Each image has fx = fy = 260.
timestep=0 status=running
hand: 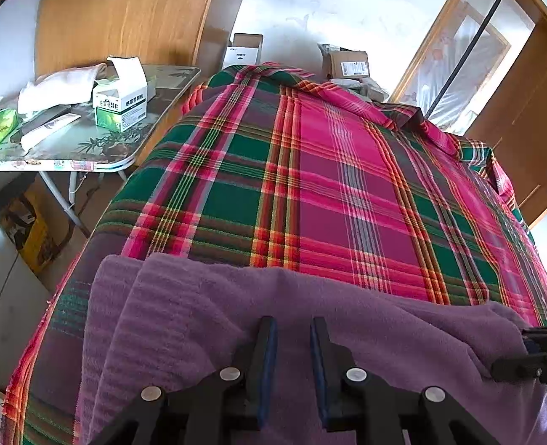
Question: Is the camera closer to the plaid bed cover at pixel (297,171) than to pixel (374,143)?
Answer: yep

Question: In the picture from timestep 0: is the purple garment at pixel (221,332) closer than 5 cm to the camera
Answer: nope

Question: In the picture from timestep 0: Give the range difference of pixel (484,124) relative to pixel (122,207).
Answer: Around 119.7 cm deeper.

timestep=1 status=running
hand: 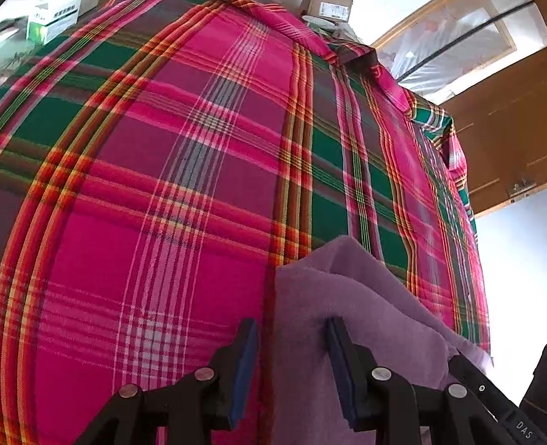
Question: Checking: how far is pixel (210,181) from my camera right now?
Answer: 14.6 cm, roughly.

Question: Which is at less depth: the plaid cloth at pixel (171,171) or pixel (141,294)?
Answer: Pixel (141,294) is nearer the lens.

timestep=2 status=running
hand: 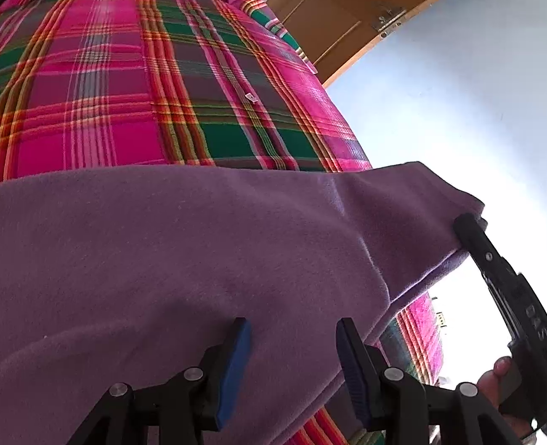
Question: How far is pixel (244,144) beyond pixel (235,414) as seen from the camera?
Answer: Pixel (244,144) sits 9.8 cm further back.

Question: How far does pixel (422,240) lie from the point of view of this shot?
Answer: Somewhere near 17.3 cm.

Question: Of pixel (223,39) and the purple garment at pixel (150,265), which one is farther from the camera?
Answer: I'd go with pixel (223,39).

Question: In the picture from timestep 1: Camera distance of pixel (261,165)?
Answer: Maybe 17.3 cm.

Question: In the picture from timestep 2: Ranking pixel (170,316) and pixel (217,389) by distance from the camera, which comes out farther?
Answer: Pixel (170,316) is the more distant one.

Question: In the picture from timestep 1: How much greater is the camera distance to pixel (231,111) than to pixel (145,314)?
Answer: Pixel (231,111) is farther by 7.9 cm.

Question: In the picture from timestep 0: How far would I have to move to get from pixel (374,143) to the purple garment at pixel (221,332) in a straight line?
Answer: About 32.5 cm apart.

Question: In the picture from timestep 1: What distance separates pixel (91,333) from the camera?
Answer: Looks like 8.3 cm.

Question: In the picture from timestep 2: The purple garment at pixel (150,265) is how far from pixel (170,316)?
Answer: That's roughly 2.5 cm.

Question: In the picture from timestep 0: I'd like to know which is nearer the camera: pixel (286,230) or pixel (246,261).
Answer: That would be pixel (246,261).

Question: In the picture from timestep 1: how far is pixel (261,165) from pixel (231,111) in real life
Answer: 5.1 cm or so.

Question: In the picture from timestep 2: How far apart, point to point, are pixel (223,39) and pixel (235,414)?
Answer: Roughly 36.8 cm in a straight line.

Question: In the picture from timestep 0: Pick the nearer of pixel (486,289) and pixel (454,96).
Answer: Pixel (486,289), by the look of it.

